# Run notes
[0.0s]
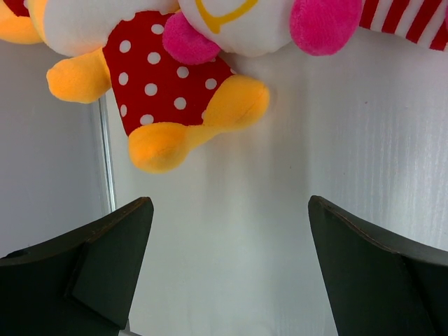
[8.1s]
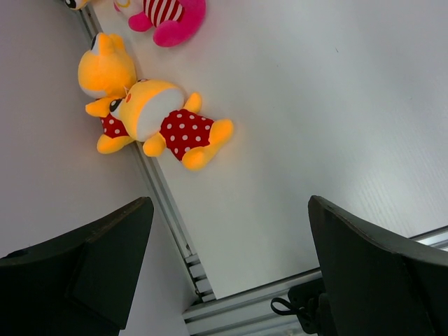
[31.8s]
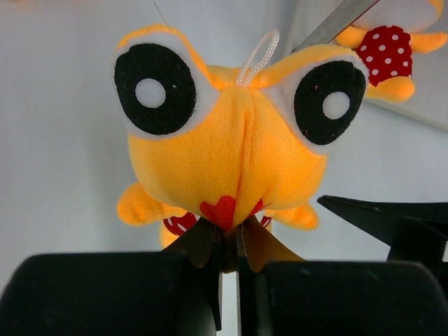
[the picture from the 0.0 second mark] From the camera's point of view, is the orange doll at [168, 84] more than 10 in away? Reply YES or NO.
NO
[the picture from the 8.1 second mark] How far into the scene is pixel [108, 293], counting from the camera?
Somewhere near 3.9 in.
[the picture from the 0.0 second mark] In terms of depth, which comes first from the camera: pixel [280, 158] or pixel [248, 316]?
Pixel [280, 158] is closest.
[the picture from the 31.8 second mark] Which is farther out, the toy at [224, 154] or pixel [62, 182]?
Pixel [62, 182] sits farther back.
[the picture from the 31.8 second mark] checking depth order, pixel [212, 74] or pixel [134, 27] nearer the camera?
It's pixel [212, 74].
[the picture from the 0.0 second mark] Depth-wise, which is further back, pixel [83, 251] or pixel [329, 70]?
Pixel [329, 70] is further away.
